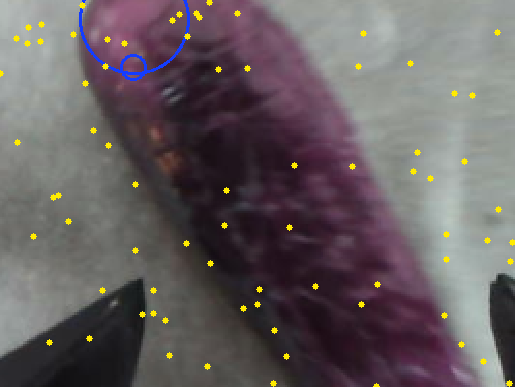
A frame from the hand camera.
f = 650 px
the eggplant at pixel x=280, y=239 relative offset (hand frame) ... left: 0.8 cm, then up: 1.3 cm, then forward: 0.2 cm
